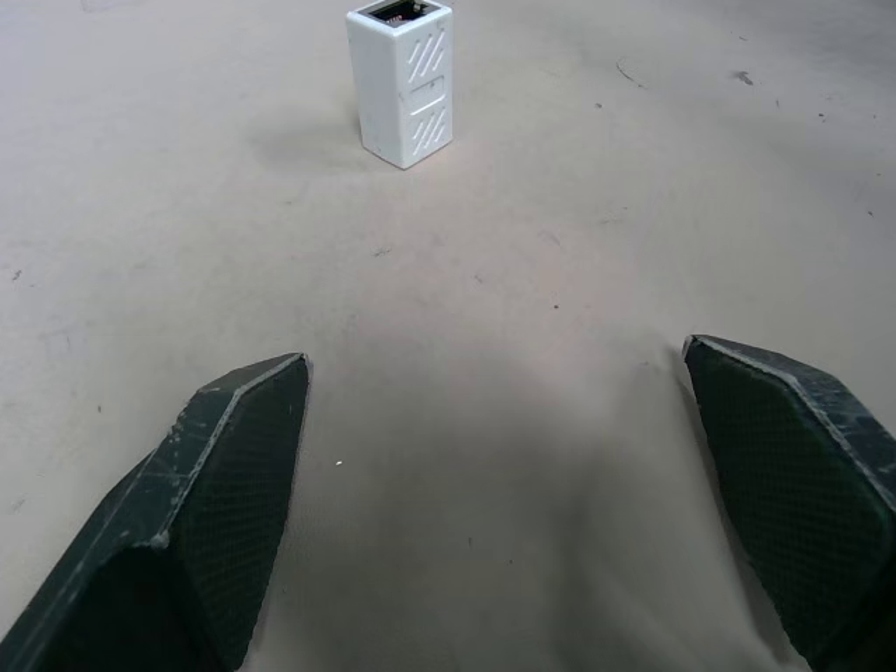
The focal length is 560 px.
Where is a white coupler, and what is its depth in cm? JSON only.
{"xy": [402, 83], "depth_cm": 12.8}
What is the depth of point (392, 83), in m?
0.128
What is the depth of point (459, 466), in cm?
9.3
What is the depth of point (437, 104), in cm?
14.0
